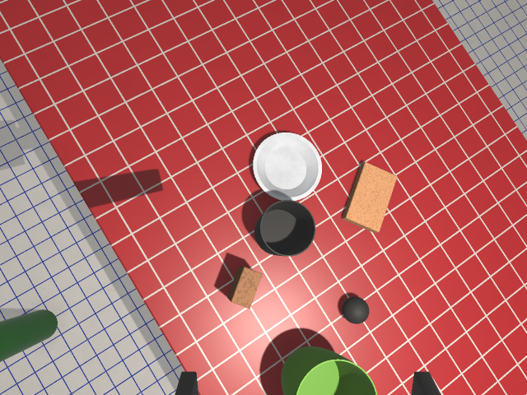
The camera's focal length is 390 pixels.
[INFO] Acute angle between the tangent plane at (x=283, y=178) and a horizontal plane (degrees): 0
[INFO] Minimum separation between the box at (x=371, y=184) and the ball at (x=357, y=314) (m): 0.083
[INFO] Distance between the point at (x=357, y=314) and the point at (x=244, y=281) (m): 0.140
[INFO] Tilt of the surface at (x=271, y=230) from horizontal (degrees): 0
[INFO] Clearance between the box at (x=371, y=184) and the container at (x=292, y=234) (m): 0.056
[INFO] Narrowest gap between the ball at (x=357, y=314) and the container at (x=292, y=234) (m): 0.084
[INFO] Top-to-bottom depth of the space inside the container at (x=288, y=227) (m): 0.054
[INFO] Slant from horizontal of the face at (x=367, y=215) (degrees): 0
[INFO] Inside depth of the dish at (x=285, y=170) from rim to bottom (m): 0.012
